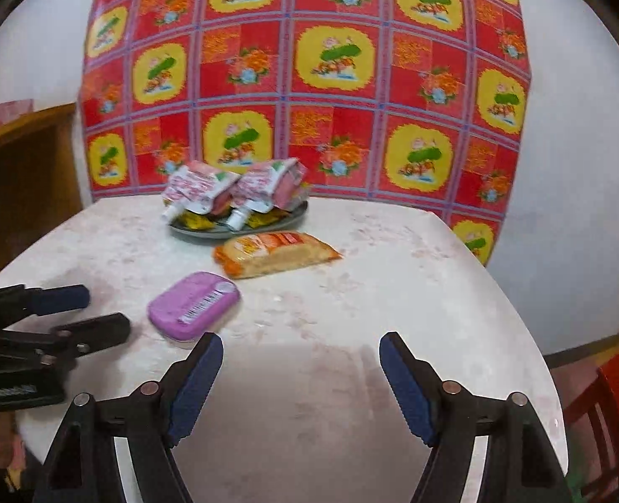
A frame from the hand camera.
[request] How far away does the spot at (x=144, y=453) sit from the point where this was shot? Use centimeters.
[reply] 3.8 centimeters.
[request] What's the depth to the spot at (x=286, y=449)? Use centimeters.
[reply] 8.8 centimeters.
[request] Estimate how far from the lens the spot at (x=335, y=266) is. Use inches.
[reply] 8.6 inches.
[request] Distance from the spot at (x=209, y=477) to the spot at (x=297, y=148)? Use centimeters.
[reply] 39.9 centimeters.
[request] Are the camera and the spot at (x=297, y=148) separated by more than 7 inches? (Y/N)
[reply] Y.
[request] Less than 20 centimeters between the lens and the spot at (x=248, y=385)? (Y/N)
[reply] Y.
